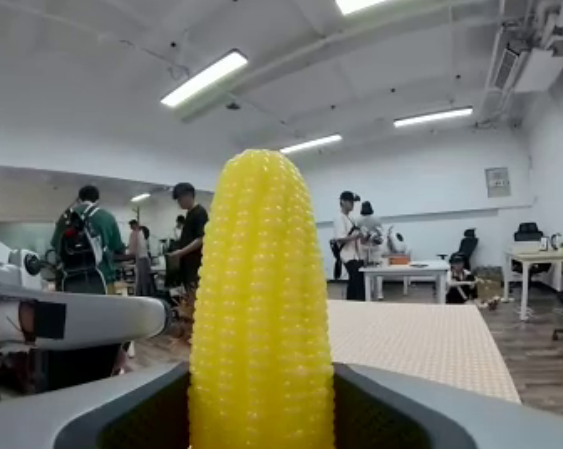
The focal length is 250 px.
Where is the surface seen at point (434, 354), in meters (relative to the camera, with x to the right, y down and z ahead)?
(0.460, 0.377, 0.640)

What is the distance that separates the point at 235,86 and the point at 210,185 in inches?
75.78

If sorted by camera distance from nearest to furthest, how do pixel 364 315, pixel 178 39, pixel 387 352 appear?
pixel 387 352
pixel 364 315
pixel 178 39

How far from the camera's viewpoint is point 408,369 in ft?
1.90

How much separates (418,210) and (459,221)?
2.748 feet

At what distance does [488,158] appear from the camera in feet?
13.14

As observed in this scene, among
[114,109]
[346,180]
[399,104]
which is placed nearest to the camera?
[114,109]

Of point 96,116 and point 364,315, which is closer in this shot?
point 364,315

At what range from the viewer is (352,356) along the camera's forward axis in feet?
2.28

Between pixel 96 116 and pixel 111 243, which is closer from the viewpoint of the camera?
pixel 111 243

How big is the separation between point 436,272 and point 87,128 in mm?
4504

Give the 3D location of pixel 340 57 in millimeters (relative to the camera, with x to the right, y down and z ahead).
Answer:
(836, -2276, 3107)

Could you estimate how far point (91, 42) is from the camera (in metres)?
2.26

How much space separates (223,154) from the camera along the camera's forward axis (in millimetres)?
5089

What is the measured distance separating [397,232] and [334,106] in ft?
9.04

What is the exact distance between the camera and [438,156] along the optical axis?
452.4 cm

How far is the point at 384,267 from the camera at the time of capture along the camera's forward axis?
2509 mm

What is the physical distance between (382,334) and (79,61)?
433.5 cm

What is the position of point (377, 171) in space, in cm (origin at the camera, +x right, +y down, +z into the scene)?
(203.1, -111.5, 515.7)

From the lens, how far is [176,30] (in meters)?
2.49

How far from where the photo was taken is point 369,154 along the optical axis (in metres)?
5.25

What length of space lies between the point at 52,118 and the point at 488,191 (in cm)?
697.6

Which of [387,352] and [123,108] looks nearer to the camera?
[387,352]
